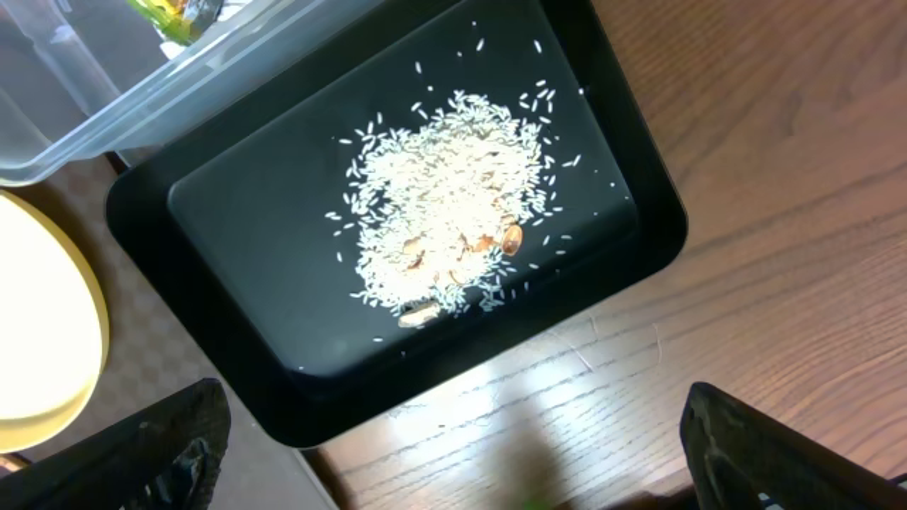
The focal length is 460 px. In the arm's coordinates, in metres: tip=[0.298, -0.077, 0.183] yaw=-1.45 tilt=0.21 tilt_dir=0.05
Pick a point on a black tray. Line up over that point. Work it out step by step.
Black tray: at (221, 228)
Going straight down, the gripper lands at: (446, 243)
Gap right in the picture ≈ -0.138 m
Gap up in the picture ≈ 0.009 m
Picture right, in the arm's axes = (cos(yaw), sin(yaw)) = (cos(-1.45), sin(-1.45)) = (0.121, -0.993)
Picture up, in the arm's axes = (-sin(yaw), cos(yaw)) = (0.993, 0.121)
Move = gap right × picture right + gap up × picture up = -0.138 × (0.121, -0.993) + 0.009 × (0.993, 0.121) = (-0.008, 0.138) m
Goal = tip + move = (0.298, -0.077) + (-0.008, 0.138) = (0.290, 0.061) m
Distance to move = √((-0.008)² + 0.138²) = 0.138 m
Lined up already (within 0.02 m)? 0.138 ≥ 0.02, so no
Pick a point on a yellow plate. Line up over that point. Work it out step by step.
Yellow plate: at (54, 326)
Going straight down, the gripper lands at: (446, 243)
Gap right in the picture ≈ -0.256 m
Gap up in the picture ≈ -0.057 m
Picture right, in the arm's axes = (cos(yaw), sin(yaw)) = (cos(-1.45), sin(-1.45)) = (0.121, -0.993)
Picture up, in the arm's axes = (-sin(yaw), cos(yaw)) = (0.993, 0.121)
Move = gap right × picture right + gap up × picture up = -0.256 × (0.121, -0.993) + (-0.057) × (0.993, 0.121) = (-0.088, 0.247) m
Goal = tip + move = (0.298, -0.077) + (-0.088, 0.247) = (0.210, 0.170) m
Distance to move = √((-0.088)² + 0.247²) = 0.262 m
Lined up already (within 0.02 m)? 0.262 ≥ 0.02, so no
